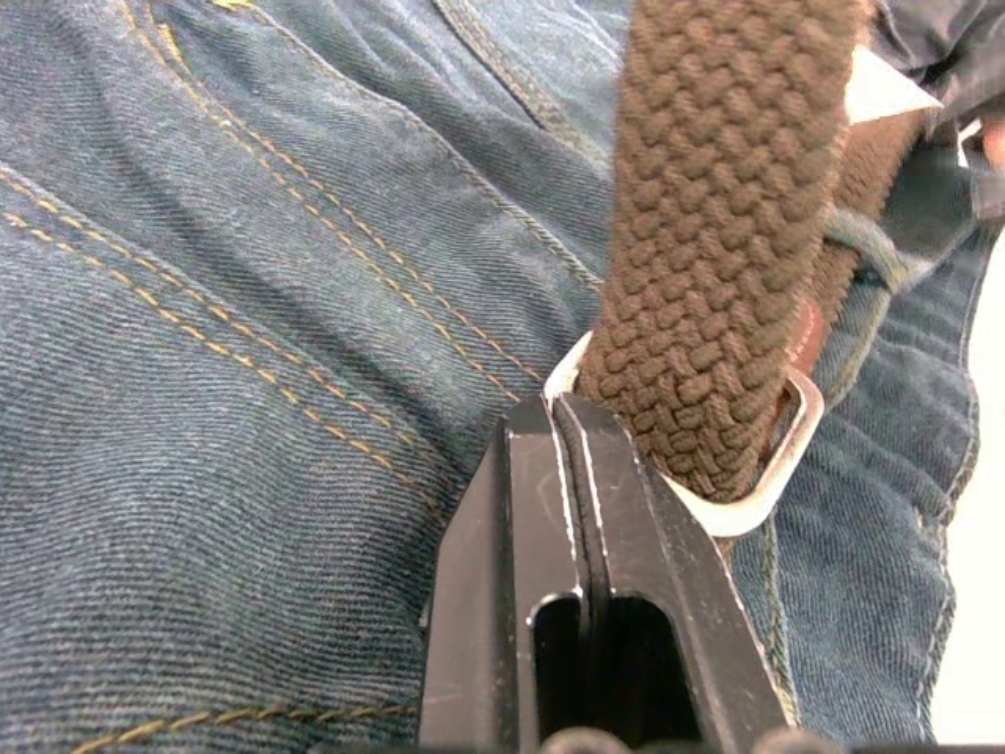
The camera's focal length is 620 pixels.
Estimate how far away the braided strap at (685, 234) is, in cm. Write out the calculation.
True size ~ 2.7 cm
Edge pixels: (611, 224), (818, 254)
Size in the image = sqrt((818 - 611)**2 + (254 - 224)**2) = 209 px
Distance from the camera = focal length * true size / size in the image = 620 * 2.7 / 209 = 8.0 cm
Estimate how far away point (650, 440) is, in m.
0.082
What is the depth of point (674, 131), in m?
0.076
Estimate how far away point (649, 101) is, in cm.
7.8
